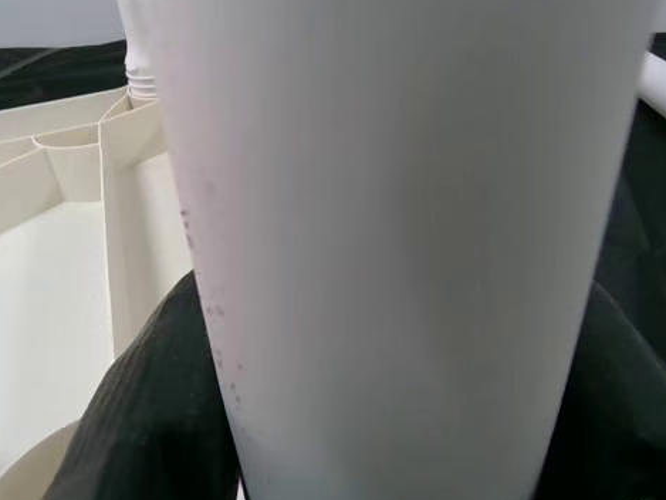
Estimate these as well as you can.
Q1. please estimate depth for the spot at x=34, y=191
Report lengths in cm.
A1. ~32.7 centimeters.

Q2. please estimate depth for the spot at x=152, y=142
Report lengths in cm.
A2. ~36.5 centimeters.

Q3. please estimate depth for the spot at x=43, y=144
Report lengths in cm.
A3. ~33.1 centimeters.

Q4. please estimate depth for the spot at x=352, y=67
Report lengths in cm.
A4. ~4.6 centimeters.

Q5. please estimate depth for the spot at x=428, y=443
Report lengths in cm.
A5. ~5.5 centimeters.

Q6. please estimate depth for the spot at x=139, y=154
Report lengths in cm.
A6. ~35.9 centimeters.

